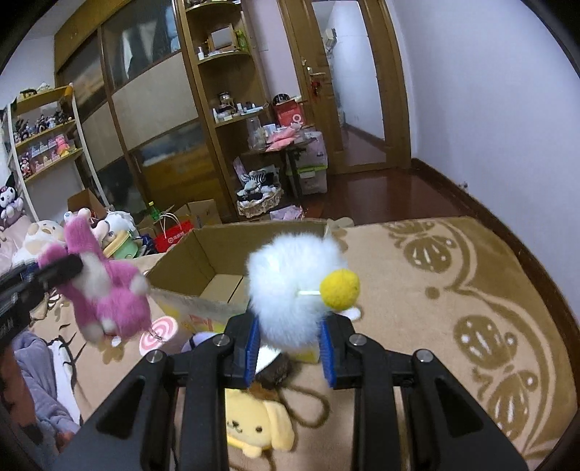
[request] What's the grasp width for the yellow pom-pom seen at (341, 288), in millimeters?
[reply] 15
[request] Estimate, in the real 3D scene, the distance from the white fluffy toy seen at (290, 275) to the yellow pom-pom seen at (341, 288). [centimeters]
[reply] 2.3
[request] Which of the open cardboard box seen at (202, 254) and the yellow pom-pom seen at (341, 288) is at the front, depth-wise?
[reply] yellow pom-pom
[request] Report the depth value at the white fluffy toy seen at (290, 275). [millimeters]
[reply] 93
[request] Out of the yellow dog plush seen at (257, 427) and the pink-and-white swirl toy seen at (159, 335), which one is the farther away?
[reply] pink-and-white swirl toy
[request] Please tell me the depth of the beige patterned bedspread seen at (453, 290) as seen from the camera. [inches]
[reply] 10.1
